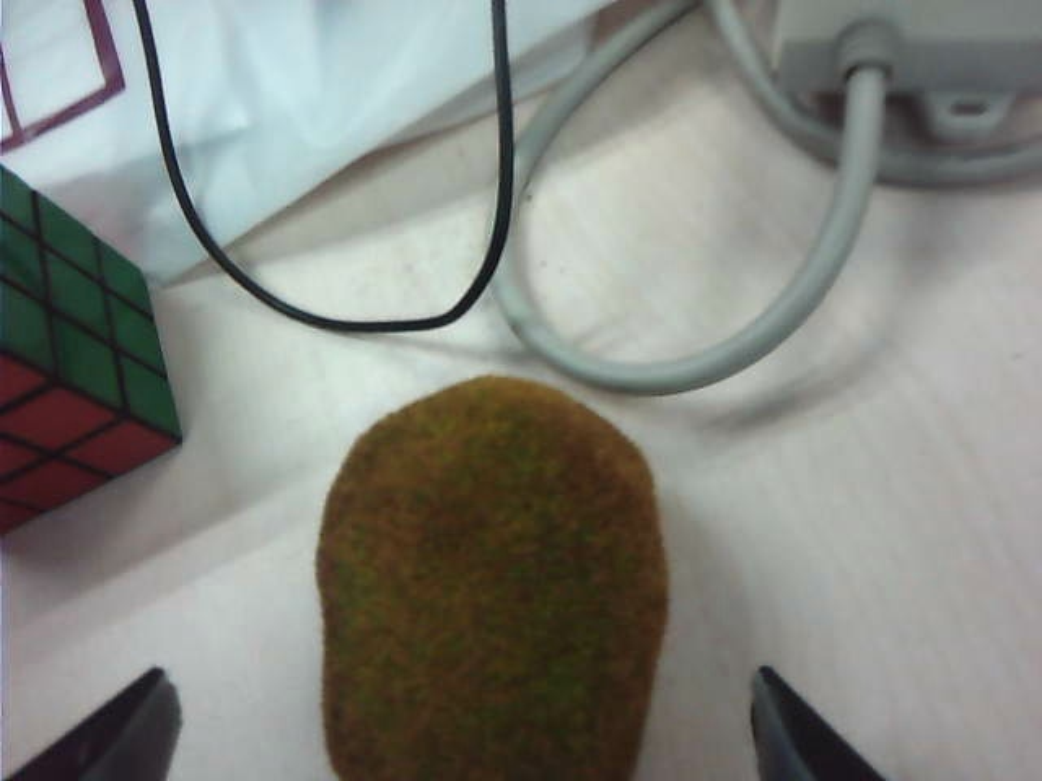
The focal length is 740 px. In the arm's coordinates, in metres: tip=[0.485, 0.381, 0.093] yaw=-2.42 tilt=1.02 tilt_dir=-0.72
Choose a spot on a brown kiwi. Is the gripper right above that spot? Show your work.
Brown kiwi: pixel (489, 580)
Spot straight below the gripper: (463, 677)
Offset right in the image ≈ 0.004 m
Offset up in the image ≈ 0.012 m
Image right, in the arm's axes = (cos(yaw), sin(yaw)) = (cos(-2.42), sin(-2.42)) = (-0.751, -0.661)
Image up, in the arm's axes = (-sin(yaw), cos(yaw)) = (0.661, -0.751)
Move = offset right × image right + offset up × image up = 0.004 × (-0.751, -0.661) + 0.012 × (0.661, -0.751) = (0.005, -0.012) m
Target = tip + move = (0.485, 0.381) + (0.005, -0.012) = (0.490, 0.369) m
Length of the move = √(0.005² + (-0.012)²) = 0.013 m
Lined up (within 0.02 m)? 0.013 < 0.02, so yes
